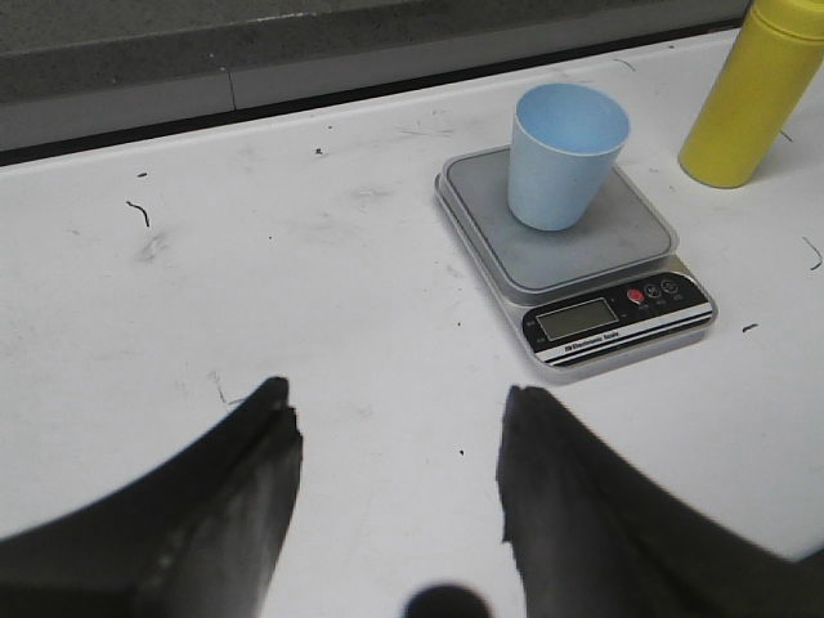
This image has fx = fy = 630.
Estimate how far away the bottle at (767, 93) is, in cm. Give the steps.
Physical span ≈ 6.2 cm
Edges: (721, 71), (793, 106)
Span in the image = sqrt((793 - 721)^2 + (106 - 71)^2) = 80 px
Depth = focal length * physical span / span in the image = 630 * 6.2 / 80 = 48.8 cm
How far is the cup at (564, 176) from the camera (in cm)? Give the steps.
Physical span ≈ 10.0 cm
Edges: (558, 229), (577, 83)
Span in the image = sqrt((577 - 558)^2 + (229 - 83)^2) = 147 px
Depth = focal length * physical span / span in the image = 630 * 10.0 / 147 = 42.9 cm
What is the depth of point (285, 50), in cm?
53.9
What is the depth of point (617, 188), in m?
0.50
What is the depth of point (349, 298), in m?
0.46
